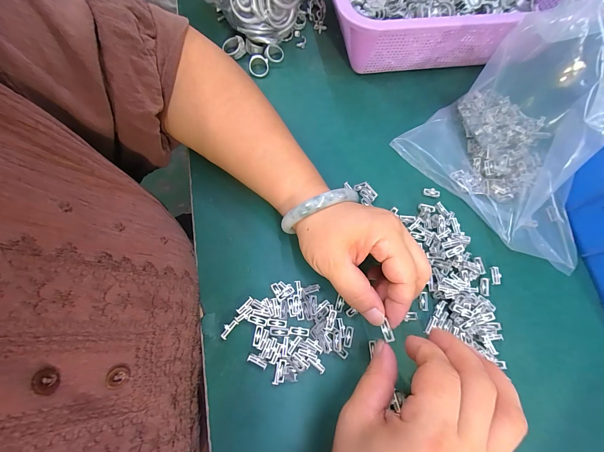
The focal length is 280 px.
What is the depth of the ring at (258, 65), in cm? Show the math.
Edges: (258, 54), (258, 78)
Physical size ≈ 2.9 cm
Size in the image = 78 - 54 = 24 px
Distance = focal length · physical size / size in the image = 280 · 2.9 / 24 = 33.8 cm
